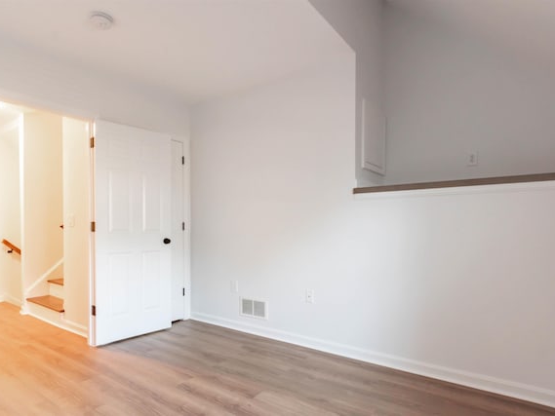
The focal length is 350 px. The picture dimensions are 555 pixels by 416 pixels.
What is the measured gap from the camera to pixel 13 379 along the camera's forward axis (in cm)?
236

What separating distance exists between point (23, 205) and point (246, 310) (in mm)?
3153

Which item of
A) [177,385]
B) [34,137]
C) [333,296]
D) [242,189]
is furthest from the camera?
[34,137]

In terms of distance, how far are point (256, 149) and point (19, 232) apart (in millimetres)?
3667

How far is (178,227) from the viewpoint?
3876mm

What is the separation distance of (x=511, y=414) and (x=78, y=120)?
3914 millimetres

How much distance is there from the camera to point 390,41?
3454mm

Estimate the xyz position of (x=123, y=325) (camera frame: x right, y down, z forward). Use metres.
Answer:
(-1.44, 1.10, 3.21)

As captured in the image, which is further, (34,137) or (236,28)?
(34,137)

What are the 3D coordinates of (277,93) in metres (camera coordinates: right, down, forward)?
(0.00, -1.10, 3.32)

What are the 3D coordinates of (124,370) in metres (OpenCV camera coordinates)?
(-1.14, 1.21, 2.54)

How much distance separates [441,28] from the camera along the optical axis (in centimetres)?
320

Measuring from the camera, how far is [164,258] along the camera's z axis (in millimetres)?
3597

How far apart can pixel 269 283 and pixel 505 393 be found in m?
1.94

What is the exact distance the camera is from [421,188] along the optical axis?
257cm

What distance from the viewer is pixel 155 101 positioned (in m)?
3.64

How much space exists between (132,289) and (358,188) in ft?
7.59

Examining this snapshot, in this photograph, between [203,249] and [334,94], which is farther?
[203,249]

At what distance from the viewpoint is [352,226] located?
2.87 meters

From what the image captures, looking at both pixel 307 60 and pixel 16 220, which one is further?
pixel 16 220

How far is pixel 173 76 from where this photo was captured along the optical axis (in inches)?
128

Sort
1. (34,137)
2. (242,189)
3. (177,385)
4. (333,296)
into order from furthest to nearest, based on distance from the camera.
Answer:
1. (34,137)
2. (242,189)
3. (333,296)
4. (177,385)

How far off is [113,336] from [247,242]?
4.91ft
